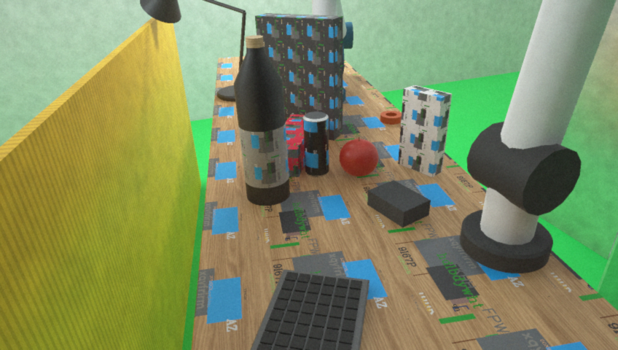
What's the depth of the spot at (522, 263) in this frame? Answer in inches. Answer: About 24.5 inches.
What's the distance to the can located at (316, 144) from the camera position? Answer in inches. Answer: That's 34.8 inches.
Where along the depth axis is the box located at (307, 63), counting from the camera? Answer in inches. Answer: The camera is 40.9 inches from the box located at (307, 63).
